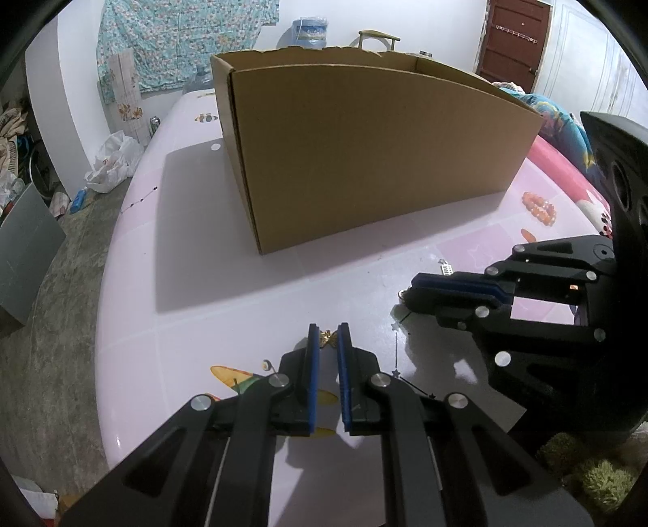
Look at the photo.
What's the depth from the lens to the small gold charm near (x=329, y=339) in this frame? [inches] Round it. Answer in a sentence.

The estimated depth of the small gold charm near (x=329, y=339) from the camera is 5 inches.

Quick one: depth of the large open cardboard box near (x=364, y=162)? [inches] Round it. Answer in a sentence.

Looking through the camera, the large open cardboard box near (x=364, y=162) is about 5 inches away.

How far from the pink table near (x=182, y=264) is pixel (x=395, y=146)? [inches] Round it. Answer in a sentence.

Measured in 3D, the distance from pixel (x=395, y=146) to the pink table near (x=182, y=264) is 6 inches.

